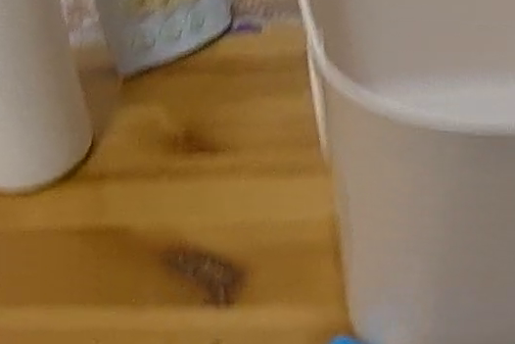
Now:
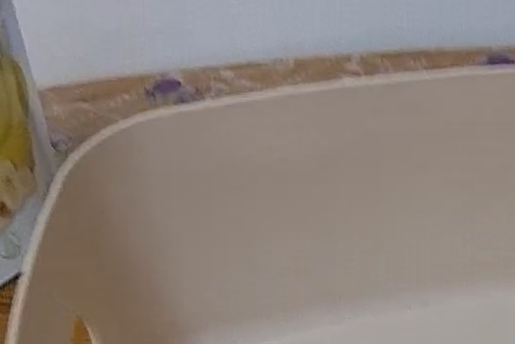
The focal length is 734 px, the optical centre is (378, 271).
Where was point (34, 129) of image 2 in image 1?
out of view
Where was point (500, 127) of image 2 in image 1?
out of view
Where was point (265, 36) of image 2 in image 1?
out of view
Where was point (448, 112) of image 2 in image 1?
out of view
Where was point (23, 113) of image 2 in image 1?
out of view
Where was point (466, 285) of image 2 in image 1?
out of view
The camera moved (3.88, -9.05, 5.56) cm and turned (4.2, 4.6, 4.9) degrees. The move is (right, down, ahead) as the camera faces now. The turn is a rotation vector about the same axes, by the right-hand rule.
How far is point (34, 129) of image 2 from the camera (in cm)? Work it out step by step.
Match in image 1: out of view, so can't triangulate
Depth ≈ 34.9 cm
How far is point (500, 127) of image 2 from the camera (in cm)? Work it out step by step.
Match in image 1: out of view, so can't triangulate
Depth ≈ 27.5 cm
